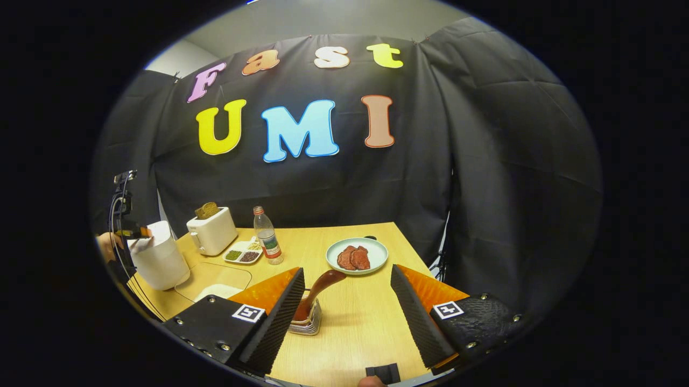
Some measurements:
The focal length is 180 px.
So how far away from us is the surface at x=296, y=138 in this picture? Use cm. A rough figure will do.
74 cm.
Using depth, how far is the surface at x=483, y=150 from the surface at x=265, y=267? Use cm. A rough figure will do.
96 cm.
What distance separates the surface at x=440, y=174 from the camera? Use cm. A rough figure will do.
74 cm.
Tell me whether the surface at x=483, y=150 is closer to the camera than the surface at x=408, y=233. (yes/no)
Yes.
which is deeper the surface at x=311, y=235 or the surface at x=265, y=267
The surface at x=311, y=235.
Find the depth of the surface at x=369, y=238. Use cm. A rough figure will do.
61 cm.
